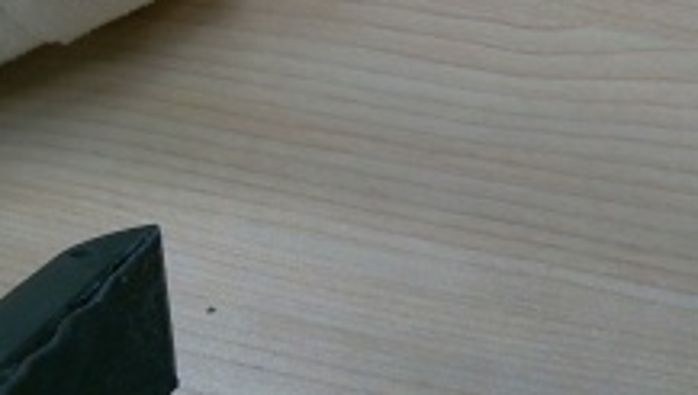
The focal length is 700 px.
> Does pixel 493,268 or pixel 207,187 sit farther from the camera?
Pixel 207,187.
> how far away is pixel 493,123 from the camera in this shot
17.2 centimeters.
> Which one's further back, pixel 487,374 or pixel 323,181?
Pixel 323,181.
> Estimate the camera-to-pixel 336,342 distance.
14.4 centimeters.
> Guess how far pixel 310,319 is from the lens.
14.8 centimeters.
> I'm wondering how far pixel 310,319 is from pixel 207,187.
4.6 centimeters.
